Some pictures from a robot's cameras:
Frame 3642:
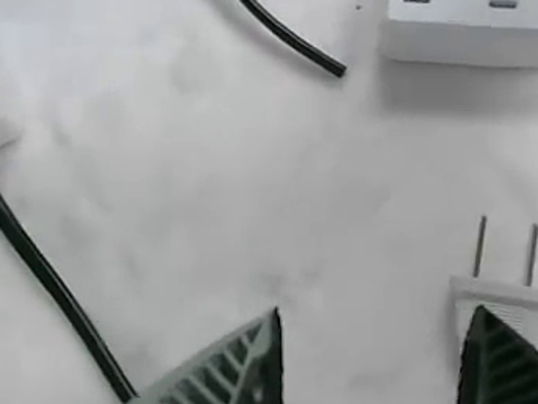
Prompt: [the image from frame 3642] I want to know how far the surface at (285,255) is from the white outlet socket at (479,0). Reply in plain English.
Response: ~8.1 cm

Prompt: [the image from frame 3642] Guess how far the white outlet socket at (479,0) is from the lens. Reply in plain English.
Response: About 17.5 cm from the camera.

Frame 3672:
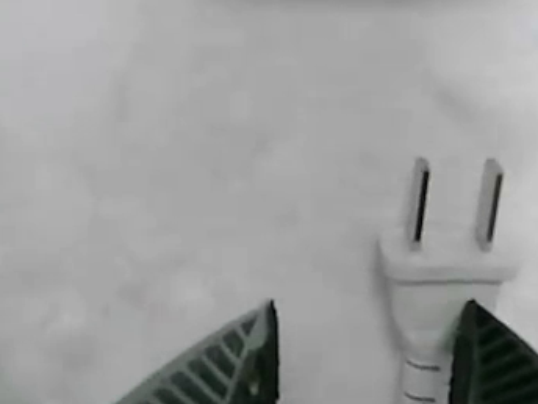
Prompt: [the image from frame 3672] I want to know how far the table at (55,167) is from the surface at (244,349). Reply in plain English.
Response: They're about 5.1 cm apart.

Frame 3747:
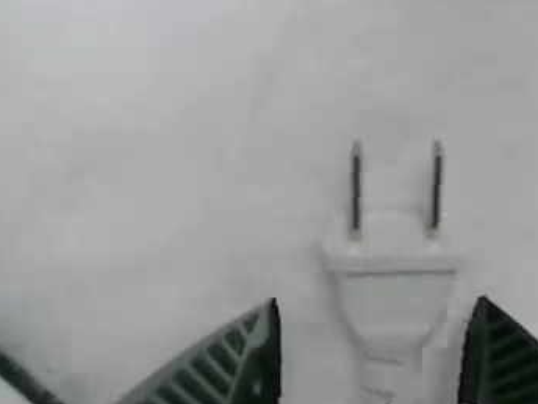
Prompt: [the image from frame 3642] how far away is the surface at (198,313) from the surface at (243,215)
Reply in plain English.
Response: Approximately 2.8 cm.

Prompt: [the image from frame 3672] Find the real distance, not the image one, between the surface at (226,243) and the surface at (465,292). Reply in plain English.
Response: I'd say 4.7 cm.

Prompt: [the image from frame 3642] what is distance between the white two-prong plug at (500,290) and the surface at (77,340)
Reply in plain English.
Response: That's roughly 10.8 cm.

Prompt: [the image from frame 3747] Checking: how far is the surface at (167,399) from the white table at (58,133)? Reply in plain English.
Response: Best guess: 5.4 cm.

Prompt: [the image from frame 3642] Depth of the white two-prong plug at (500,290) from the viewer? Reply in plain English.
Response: 17.2 cm, roughly.

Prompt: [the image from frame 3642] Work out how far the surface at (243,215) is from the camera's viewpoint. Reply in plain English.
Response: 18.7 cm.

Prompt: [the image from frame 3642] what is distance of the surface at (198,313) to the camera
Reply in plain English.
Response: 18.4 cm.

